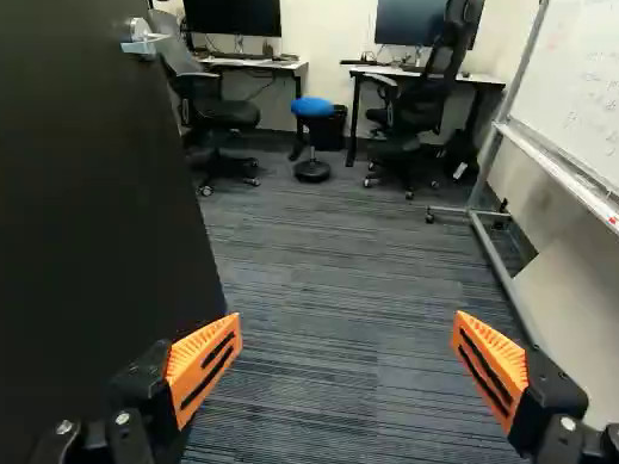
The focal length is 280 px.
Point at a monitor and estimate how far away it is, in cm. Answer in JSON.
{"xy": [227, 7], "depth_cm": 229.3}
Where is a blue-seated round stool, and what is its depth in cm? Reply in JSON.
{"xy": [309, 109], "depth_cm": 198.1}
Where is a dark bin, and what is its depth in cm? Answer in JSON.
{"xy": [333, 138], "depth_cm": 286.2}
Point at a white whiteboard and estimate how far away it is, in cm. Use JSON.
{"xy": [617, 85], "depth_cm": 84.2}
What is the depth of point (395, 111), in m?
1.95
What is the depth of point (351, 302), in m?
1.37
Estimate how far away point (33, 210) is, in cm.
37.3
